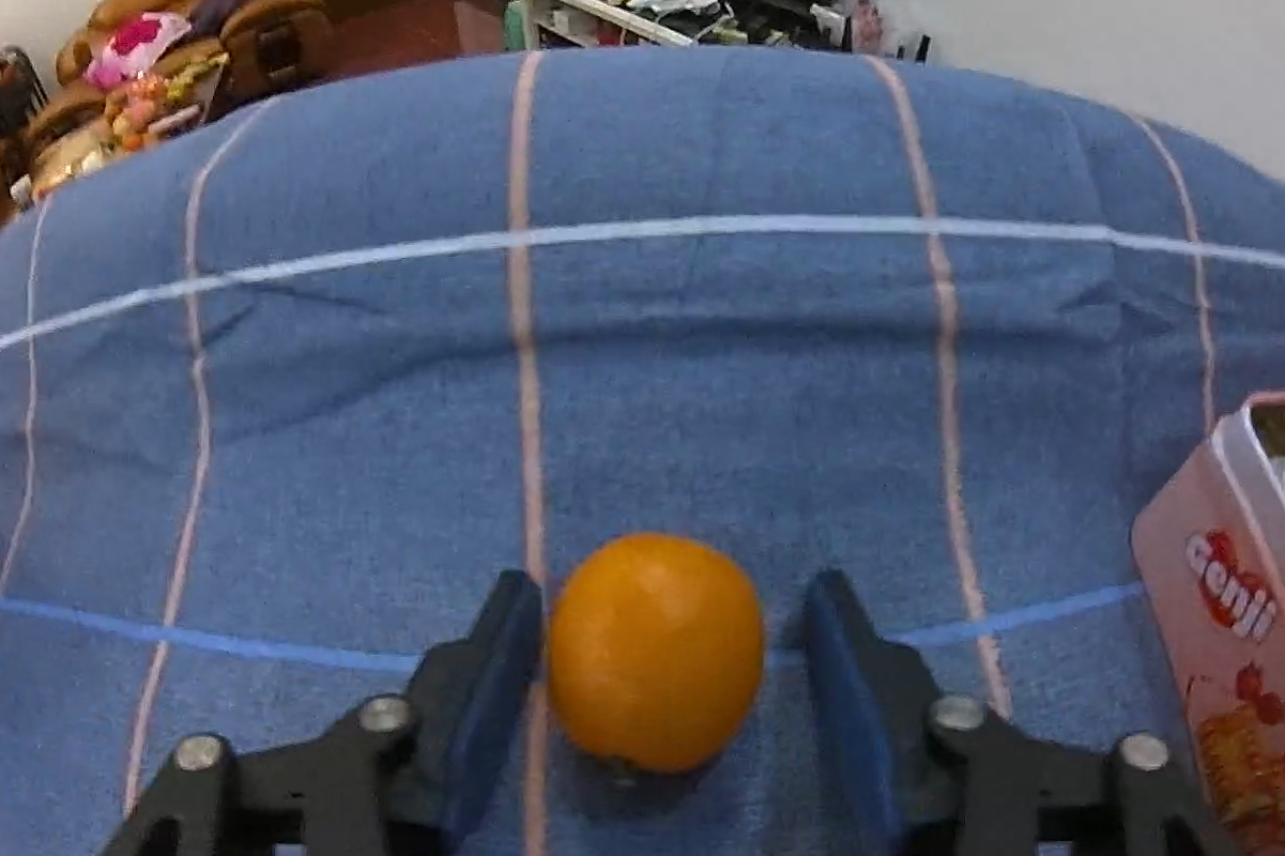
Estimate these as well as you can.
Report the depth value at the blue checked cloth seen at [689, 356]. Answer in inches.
~5 in
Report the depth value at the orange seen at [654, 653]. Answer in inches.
~4 in
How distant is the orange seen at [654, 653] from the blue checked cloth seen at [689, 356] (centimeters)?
~7 cm
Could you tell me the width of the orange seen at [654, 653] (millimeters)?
~36 mm
